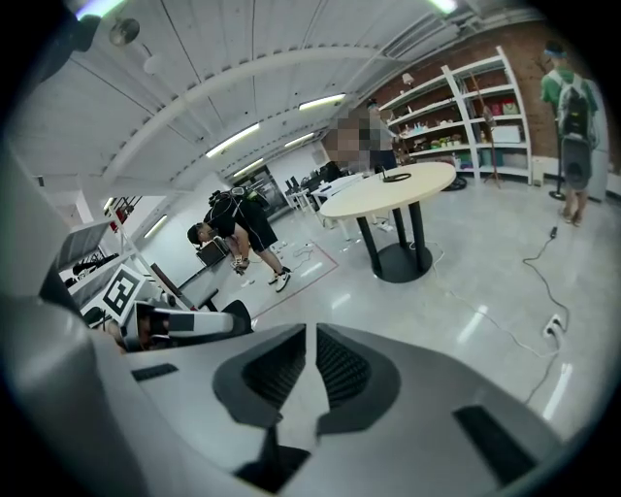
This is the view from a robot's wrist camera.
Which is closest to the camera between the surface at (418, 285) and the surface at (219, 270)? the surface at (418, 285)
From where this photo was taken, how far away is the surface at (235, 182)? 4.81 m
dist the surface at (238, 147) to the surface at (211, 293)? 4.22 m
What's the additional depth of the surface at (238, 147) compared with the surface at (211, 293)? 2.23 m
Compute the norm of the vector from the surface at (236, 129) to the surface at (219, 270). 3.92 m
